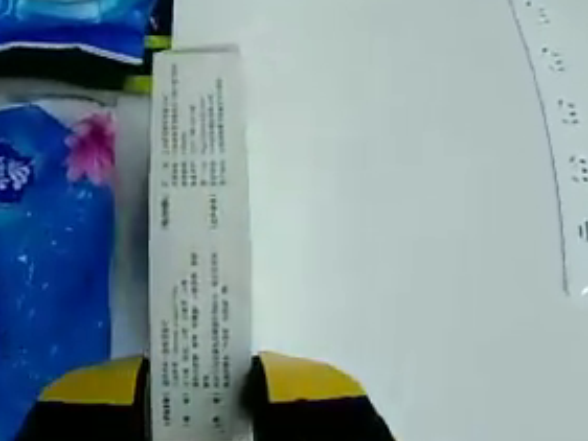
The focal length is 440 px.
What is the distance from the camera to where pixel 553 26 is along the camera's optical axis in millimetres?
290

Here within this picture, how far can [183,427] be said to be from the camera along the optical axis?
0.104m

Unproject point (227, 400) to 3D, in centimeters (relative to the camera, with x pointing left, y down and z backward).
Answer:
(1.6, 4.7, -10.8)

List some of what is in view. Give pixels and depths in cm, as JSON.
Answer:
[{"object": "slim white printed carton", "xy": [199, 241], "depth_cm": 11.2}]

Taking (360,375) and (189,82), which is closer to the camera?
(189,82)

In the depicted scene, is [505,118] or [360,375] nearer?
[360,375]

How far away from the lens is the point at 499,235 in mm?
229

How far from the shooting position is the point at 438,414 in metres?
0.201

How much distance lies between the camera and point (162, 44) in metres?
0.182

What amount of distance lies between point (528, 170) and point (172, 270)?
0.744 feet

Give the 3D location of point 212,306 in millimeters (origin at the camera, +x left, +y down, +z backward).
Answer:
(20, 22, -111)

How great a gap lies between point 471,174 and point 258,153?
4.74 inches

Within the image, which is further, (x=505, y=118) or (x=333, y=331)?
(x=505, y=118)

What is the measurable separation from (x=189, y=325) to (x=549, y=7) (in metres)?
0.367

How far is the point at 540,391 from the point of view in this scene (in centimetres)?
22.6

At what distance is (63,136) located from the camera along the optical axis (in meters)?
0.125

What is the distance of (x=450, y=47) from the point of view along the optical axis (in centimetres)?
24.3
